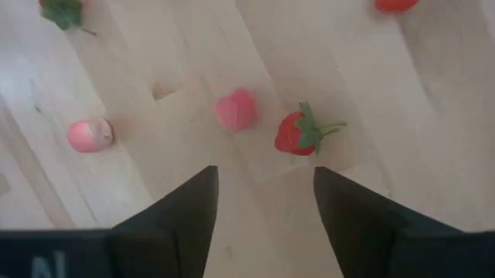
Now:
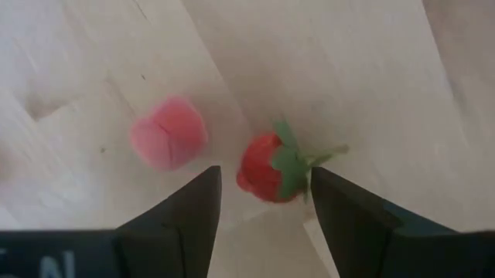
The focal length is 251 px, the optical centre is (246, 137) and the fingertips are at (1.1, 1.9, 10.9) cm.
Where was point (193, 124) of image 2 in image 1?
[250, 105]
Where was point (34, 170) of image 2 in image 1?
[150, 131]
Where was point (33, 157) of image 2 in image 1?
[151, 122]
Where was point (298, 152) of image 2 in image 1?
[314, 124]
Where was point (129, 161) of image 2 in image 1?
[209, 127]
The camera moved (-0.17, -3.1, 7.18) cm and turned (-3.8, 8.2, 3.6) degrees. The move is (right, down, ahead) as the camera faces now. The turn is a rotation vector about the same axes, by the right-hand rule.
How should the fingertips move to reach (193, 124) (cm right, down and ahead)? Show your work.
Same point in image 1: (250, 105)
Lens distortion: small
Without the rotation = (250, 105) rotated by (3.8, -8.2, -3.6) degrees = (211, 88)
Parallax in y = 88 - 124 = -36 px
Pixels from centre = 88 - 137 = -49 px
Depth = (focal length * move down - pixels from centre * move ahead) / parallax = (251 * (-3.1) - (-49) * 7.18) / (-36) = (-778.1 - (-351.82)) / (-36) = -426.28 / (-36) = 11.8 cm
Right of the camera = (x - centre x) * depth / focal length = (193 - 246) * 11.8 / 251 = -2.5 cm
Down from the camera = (y - centre y) * depth / focal length = (124 - 137) * 11.8 / 251 = -0.6 cm
Offset = (right, down, depth) - fingertips = (-2.5, -0.6, 11.8) - (1.1, 1.9, 10.9) = (-3.6, -2.5, 0.9) cm
Would the fingertips close on that exact spot? no
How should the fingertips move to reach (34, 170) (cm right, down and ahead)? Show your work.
Same point in image 1: (150, 131)
Lens distortion: small
Without the rotation = (150, 131) rotated by (3.8, -8.2, -3.6) degrees = (105, 121)
Parallax in x = 105 - 34 = 71 px
Pixels from centre = 105 - 246 = -141 px
Depth = (focal length * move right - pixels from centre * move ahead) / parallax = (251 * (-0.17) - (-141) * 7.18) / 71 = (-42.67 - (-1012.38)) / 71 = 969.71 / 71 = 13.7 cm
Right of the camera ~ -11.8 cm
Down from the camera ~ 1.8 cm
Offset = (right, down, depth) - fingertips = (-11.8, 1.8, 13.7) - (1.1, 1.9, 10.9) = (-12.9, -0.1, 2.8) cm
Would the fingertips close on that exact spot? no
